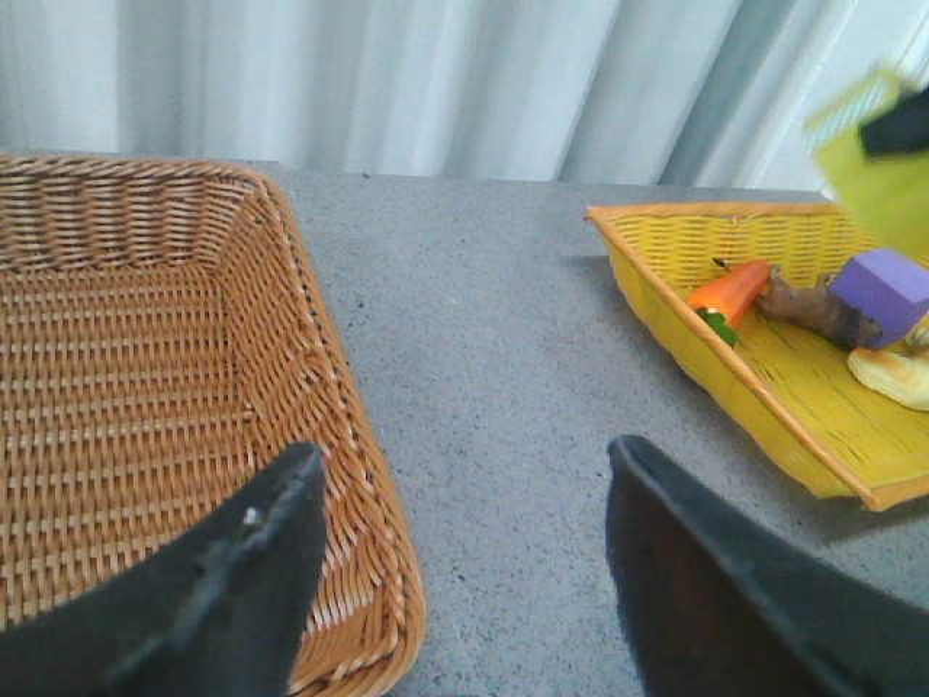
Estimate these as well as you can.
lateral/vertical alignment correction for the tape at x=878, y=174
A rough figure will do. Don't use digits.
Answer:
right by seventeen centimetres / up by two centimetres
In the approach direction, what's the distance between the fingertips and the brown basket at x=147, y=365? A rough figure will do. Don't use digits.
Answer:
twenty-five centimetres
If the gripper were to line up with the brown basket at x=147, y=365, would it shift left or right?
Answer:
left
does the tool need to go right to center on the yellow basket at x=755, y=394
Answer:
yes
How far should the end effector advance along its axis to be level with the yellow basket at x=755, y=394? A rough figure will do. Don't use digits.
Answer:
twenty-eight centimetres
